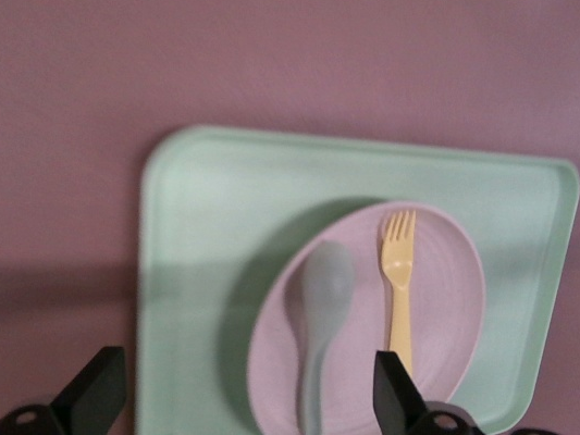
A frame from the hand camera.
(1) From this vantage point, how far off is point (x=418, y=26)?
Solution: 28.8 cm
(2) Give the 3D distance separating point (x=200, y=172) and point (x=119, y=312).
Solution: 9.4 cm
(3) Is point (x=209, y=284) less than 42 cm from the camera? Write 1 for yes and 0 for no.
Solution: 1
